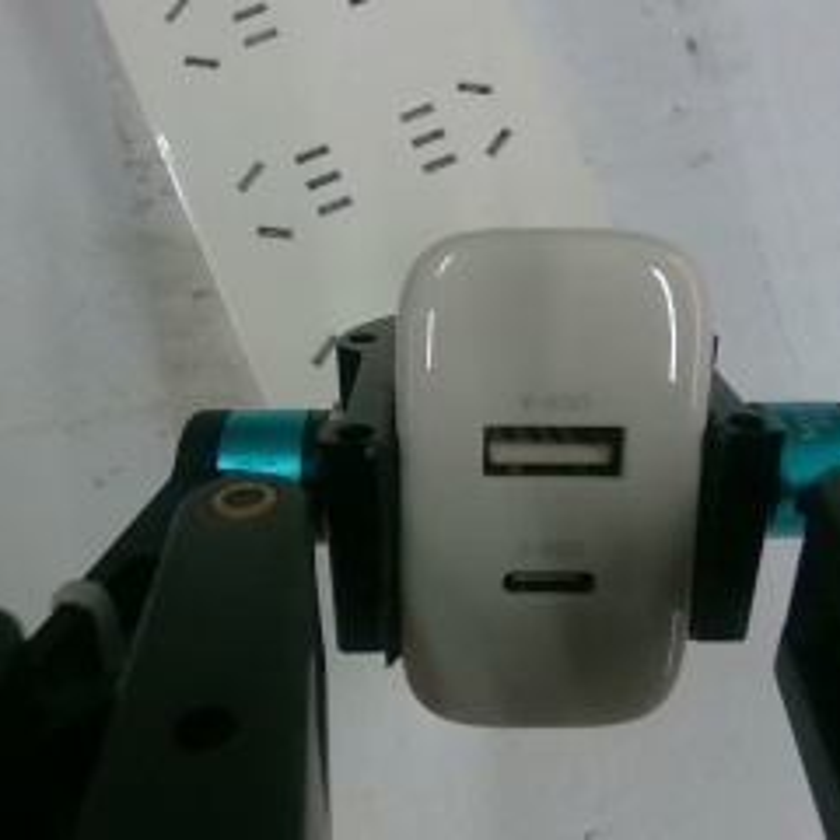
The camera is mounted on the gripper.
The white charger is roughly 3.5 centimetres across.
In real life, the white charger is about 6.0 centimetres long.
